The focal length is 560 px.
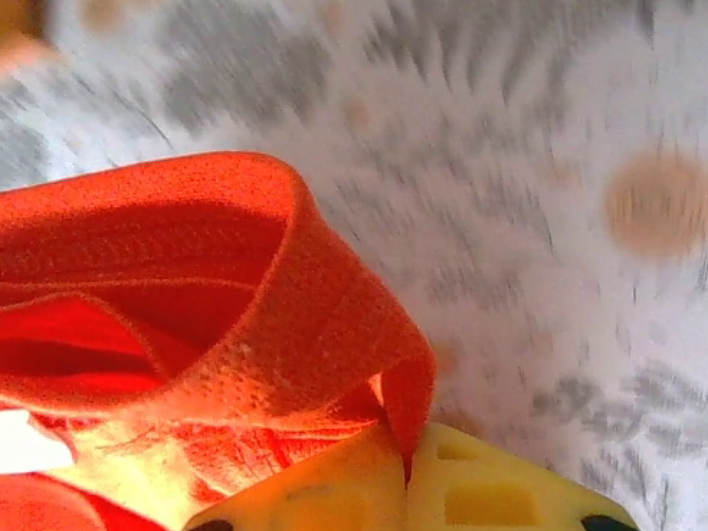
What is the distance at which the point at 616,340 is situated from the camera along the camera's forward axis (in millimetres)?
235

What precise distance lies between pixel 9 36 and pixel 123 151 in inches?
4.96

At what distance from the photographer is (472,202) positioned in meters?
0.264

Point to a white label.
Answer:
[6,443]

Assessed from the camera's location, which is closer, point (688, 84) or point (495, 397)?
point (688, 84)

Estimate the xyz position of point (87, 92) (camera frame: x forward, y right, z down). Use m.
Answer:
(0.385, -0.179, -0.116)

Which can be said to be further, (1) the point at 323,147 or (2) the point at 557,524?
(1) the point at 323,147

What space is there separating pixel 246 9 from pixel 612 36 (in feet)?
0.667

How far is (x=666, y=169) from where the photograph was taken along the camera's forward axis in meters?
0.225

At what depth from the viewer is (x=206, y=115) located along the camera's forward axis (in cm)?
33.8

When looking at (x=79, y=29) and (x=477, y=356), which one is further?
(x=79, y=29)

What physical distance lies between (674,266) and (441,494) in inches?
7.84

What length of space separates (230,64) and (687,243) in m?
0.260

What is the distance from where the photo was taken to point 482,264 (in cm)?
26.2

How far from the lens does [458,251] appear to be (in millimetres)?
267

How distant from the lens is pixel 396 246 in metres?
0.282

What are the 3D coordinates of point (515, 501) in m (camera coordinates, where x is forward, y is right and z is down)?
(0.070, 0.020, 0.030)

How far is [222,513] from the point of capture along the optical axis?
6.8 cm

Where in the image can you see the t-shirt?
(150, 271)
